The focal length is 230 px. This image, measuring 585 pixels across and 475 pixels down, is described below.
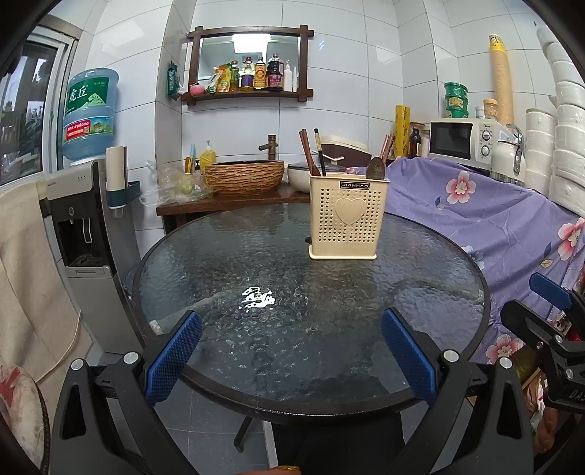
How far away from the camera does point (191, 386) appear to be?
0.595ft

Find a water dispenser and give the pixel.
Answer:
(88, 219)

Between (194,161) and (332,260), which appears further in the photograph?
(194,161)

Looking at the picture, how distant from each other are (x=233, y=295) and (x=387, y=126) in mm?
1537

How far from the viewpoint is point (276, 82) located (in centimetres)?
99.1

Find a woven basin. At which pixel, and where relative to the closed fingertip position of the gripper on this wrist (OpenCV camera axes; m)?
(244, 177), offset (-0.199, -0.319, 0.764)

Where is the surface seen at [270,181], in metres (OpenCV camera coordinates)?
(-0.096, -0.284, 0.968)

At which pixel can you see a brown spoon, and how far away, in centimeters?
(377, 169), 37.6 centimeters

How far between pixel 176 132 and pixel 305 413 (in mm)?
1345

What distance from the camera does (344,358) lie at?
218 mm

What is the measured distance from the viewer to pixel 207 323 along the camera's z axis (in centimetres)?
26.3

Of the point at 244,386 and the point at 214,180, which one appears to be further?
the point at 214,180

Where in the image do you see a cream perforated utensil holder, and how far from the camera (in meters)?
(347, 216), 0.388 meters

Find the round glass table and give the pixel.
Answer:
(256,292)

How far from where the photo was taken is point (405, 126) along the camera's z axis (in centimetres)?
113.4

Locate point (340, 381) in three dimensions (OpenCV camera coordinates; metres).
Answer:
(0.048, 0.135, 0.191)

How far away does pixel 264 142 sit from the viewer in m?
1.237

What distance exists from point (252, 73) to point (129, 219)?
101.6cm

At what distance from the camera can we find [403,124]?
3.708 feet

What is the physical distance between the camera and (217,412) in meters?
0.679

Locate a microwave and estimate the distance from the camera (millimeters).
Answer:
[464, 139], 744 millimeters

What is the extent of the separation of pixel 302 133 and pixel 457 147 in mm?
942

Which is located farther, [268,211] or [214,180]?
[214,180]
